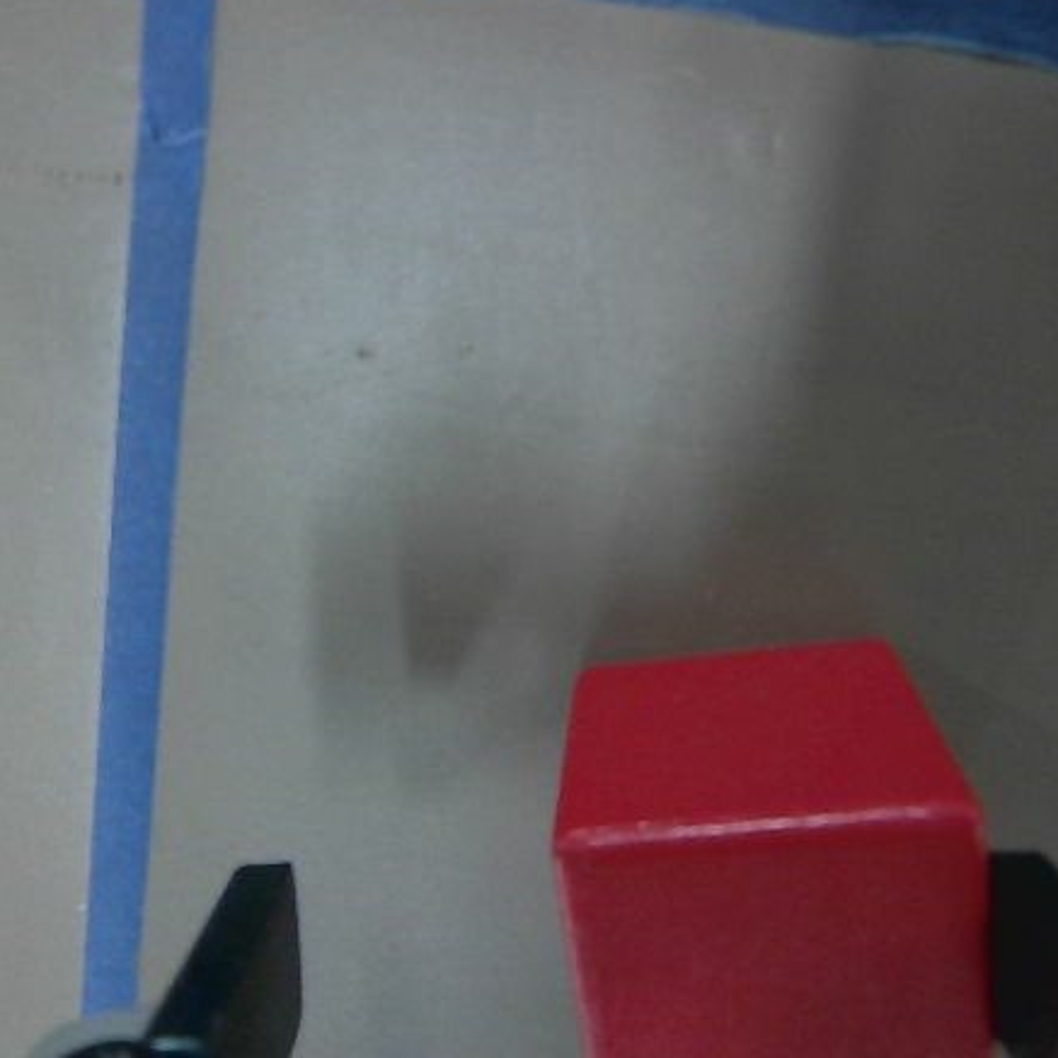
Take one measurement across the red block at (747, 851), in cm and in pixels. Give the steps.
True span ≈ 4.8 cm
Endpoints: (558, 855), (984, 848)
Span in pixels = sqrt((984 - 558)^2 + (855 - 848)^2) = 426 px
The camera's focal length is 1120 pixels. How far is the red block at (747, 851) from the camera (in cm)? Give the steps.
Depth = focal length * true span / span in pixels = 1120 * 4.8 / 426 = 12.6 cm
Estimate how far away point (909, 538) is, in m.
0.17
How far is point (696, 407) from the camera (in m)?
0.17
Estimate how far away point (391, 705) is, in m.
0.18
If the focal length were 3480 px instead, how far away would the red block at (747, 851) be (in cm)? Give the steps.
Depth = focal length * true span / span in pixels = 3480 * 4.8 / 426 = 39.2 cm
